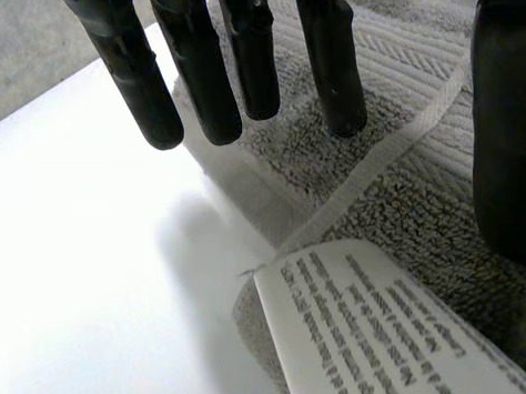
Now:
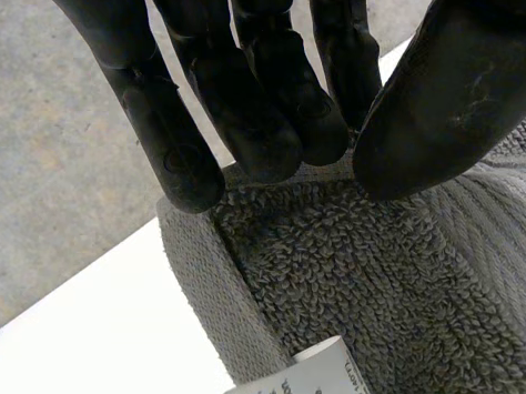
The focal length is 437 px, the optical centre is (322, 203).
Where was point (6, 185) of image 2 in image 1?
out of view
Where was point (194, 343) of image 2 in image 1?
[82, 227]
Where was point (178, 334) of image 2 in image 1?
[62, 219]
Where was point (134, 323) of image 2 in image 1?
[8, 209]
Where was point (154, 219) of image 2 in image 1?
[42, 95]
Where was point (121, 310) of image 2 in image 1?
out of view
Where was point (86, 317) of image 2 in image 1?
out of view
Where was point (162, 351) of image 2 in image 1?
[41, 238]
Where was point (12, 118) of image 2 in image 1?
out of view
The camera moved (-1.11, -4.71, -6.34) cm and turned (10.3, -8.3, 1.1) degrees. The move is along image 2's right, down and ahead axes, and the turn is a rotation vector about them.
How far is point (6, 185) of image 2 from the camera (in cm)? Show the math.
Same point in image 1: out of view, so can't triangulate
Depth ≈ 54.3 cm
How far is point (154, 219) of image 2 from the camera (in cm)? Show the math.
Same point in image 1: (42, 95)
Lens distortion: small
Without the rotation = (42, 95) rotated by (-10.3, 8.3, -1.1) degrees = (129, 185)
Parallax in y = 185 − 219 = -34 px
Pixels from centre = 185 − 203 = -18 px
Depth = (focal length × move down − pixels from centre × move ahead) ÷ parallax = (437 × (-4.71) − (-18) × (-6.34)) ÷ (-34) = (-2058.27 − 114.12) ÷ (-34) = -2172.39 ÷ (-34) = 63.9 cm
